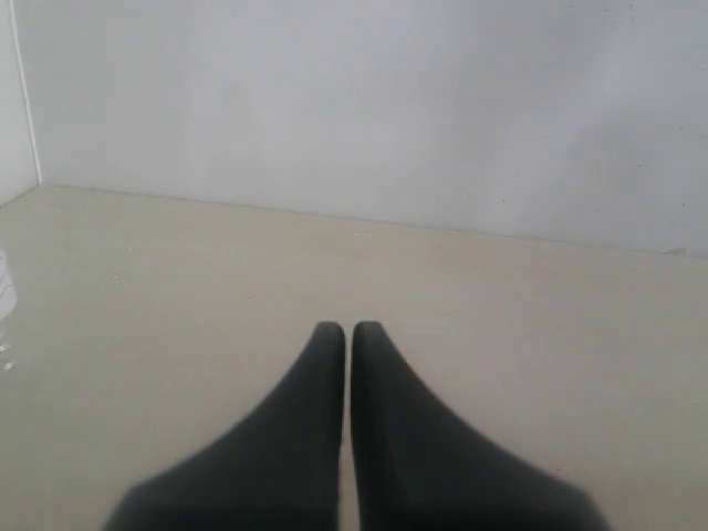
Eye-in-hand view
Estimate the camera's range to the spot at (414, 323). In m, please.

0.506 m

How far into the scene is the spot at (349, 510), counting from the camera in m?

0.337 m

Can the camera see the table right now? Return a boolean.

true

